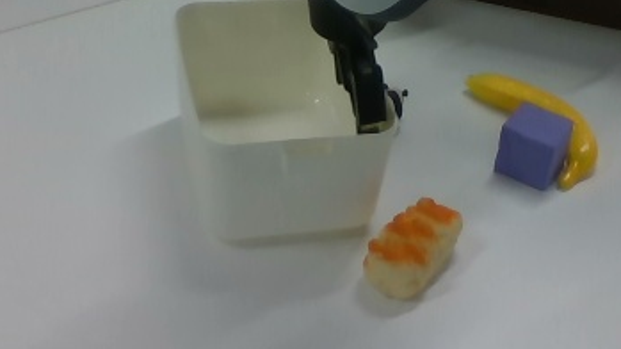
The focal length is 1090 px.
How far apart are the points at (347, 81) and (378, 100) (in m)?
0.042
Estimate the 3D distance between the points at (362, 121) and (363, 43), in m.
0.073
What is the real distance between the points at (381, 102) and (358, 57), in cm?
4.6
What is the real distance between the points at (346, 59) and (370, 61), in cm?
3.2
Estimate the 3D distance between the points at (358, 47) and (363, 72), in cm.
2.6
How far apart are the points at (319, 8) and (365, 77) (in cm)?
7.5
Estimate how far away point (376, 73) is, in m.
0.978
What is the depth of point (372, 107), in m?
1.016
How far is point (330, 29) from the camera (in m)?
0.984
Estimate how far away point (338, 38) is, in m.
0.986
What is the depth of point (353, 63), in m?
0.998
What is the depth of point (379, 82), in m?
0.980
